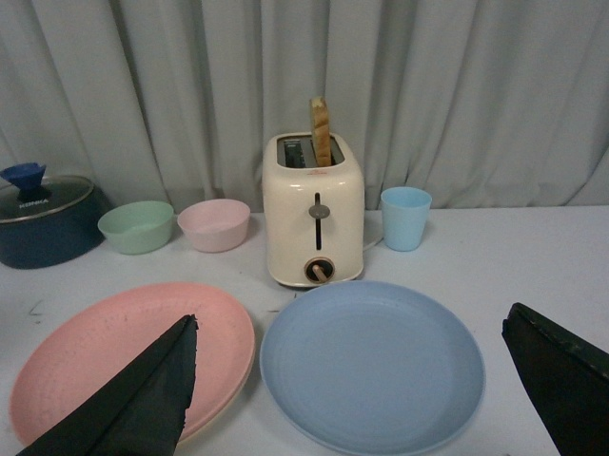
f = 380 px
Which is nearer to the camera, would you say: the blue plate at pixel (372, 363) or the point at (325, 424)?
point at (325, 424)
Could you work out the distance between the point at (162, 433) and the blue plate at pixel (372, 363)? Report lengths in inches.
13.9
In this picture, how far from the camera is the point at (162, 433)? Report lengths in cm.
8.0
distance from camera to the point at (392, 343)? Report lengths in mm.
426
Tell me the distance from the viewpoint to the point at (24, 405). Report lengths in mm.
344
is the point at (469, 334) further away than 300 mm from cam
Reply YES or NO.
YES
